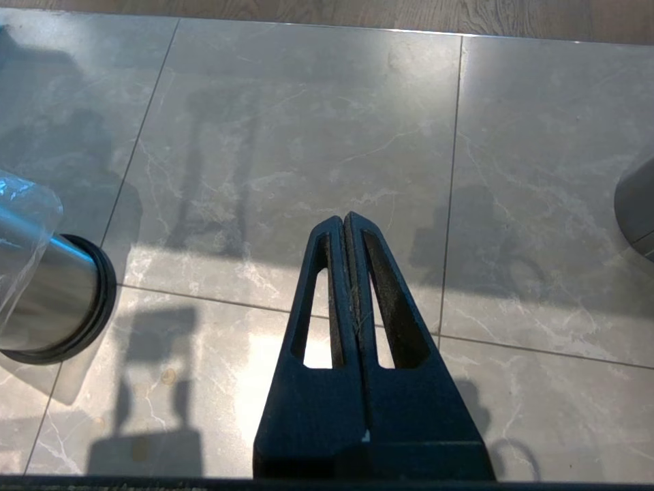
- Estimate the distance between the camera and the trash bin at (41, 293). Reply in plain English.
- The trash bin at (41, 293) has a depth from the camera of 594 millimeters.
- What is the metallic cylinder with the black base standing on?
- It is standing on the grey tiled floor.
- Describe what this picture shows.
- A closed black gripper points out over a sunlit, shadow-streaked tiled floor, with cylindrical objects at the left and right edges.
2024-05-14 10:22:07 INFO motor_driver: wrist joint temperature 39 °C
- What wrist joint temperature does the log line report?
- The log reports a wrist joint temperature of 39 °C.
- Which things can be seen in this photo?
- There is a black gripper, grey floor tiles, a metallic cylinder with a black base and clear plastic, a dark grey rounded object, and a strip of wood-look flooring.
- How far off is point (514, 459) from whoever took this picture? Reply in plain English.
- Point (514, 459) is at a depth of 621 millimeters.
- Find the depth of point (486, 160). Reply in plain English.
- By my estimate, point (486, 160) is 779 millimeters from the camera.
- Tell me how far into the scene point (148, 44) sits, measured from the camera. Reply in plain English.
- Point (148, 44) is at a depth of 910 millimeters.
